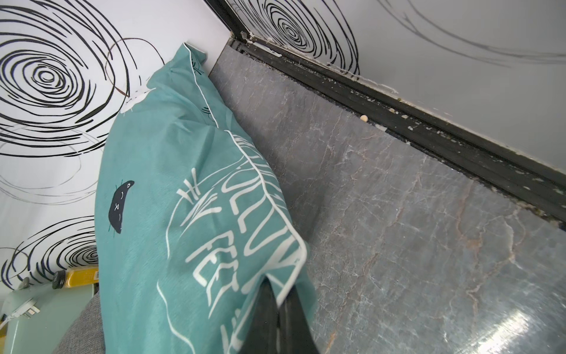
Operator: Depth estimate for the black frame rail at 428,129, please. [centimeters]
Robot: I'd say 28.5 cm.
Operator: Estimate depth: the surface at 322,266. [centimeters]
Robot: 28.0 cm.
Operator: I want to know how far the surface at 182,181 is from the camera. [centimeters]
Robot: 22.1 cm or so.
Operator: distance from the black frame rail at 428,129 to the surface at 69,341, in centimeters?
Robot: About 71.9 cm, straight-line.
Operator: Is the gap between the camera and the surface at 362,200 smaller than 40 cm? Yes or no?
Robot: yes
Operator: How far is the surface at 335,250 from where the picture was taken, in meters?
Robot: Approximately 0.276 m.
